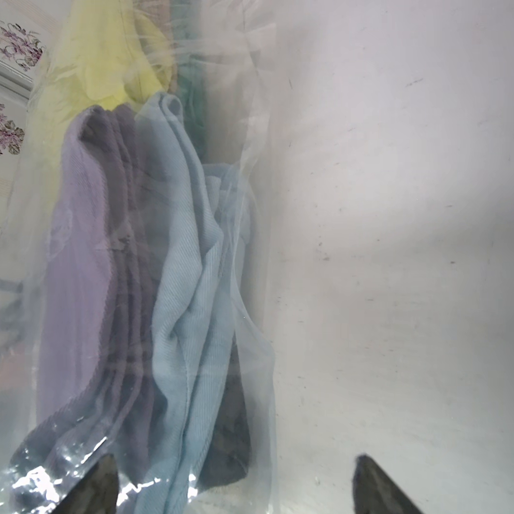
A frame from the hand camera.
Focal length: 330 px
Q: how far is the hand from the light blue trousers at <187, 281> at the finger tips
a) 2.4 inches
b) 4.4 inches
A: b) 4.4 inches
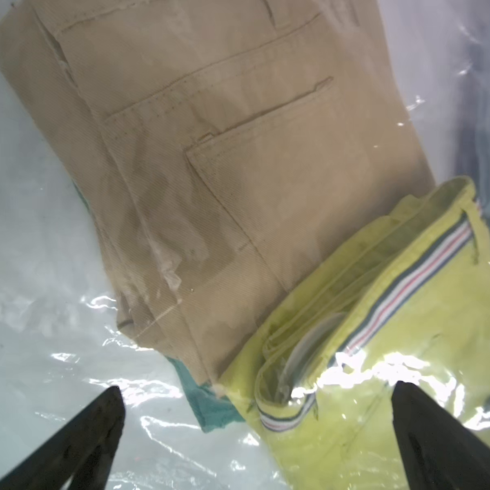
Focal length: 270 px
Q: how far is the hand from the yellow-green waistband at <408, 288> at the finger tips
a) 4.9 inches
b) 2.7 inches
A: a) 4.9 inches
